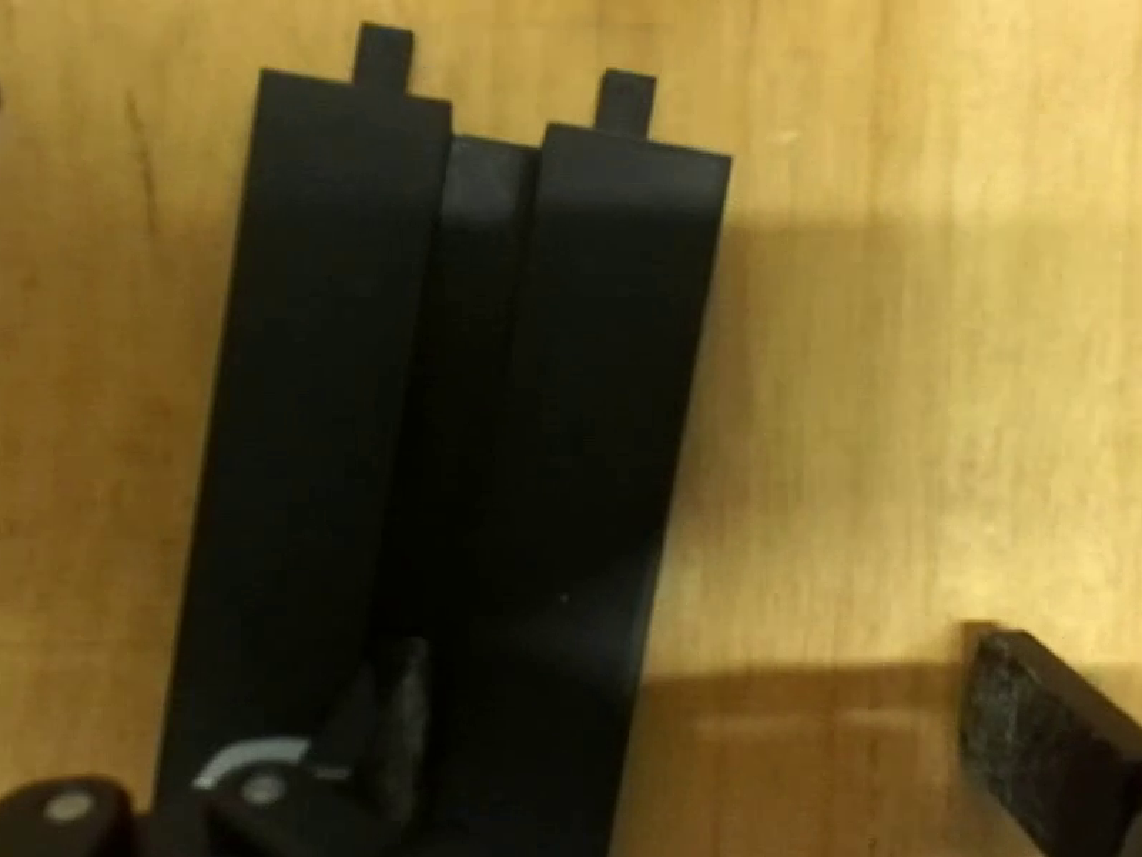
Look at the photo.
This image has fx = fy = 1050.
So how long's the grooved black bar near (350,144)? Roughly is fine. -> 9 centimetres
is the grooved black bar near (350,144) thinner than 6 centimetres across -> yep
